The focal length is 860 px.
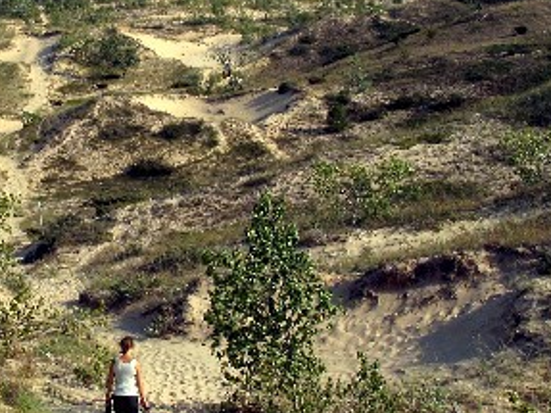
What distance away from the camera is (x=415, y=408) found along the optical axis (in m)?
14.3

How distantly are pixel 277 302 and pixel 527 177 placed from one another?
1553 cm

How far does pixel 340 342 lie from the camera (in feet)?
65.6

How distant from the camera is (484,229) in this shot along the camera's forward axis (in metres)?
22.9

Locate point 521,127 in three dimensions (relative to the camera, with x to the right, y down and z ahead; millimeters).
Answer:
(8784, -2819, 33043)

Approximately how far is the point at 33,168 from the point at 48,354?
26610mm

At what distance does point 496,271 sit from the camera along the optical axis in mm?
19776

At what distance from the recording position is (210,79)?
52.2 m

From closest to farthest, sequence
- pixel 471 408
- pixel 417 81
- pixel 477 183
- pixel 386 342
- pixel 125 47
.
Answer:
pixel 471 408 → pixel 386 342 → pixel 477 183 → pixel 417 81 → pixel 125 47

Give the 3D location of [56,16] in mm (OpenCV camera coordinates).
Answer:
(-17975, -15705, 69527)

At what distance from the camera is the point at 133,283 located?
967 inches

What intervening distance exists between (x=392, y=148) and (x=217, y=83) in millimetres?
20866

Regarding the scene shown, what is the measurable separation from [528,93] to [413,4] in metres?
24.4

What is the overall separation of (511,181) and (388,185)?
416 cm

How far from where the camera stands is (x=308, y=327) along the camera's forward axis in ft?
43.2

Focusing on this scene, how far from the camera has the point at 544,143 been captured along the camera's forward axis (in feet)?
90.7

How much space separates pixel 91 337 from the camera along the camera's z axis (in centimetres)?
1746

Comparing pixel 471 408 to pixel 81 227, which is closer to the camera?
pixel 471 408

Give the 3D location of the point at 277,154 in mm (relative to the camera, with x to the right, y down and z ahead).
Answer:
(33, -2333, 39374)

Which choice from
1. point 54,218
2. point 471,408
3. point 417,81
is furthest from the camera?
point 417,81

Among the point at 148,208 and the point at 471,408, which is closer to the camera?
the point at 471,408

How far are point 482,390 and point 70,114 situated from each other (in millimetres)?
34122
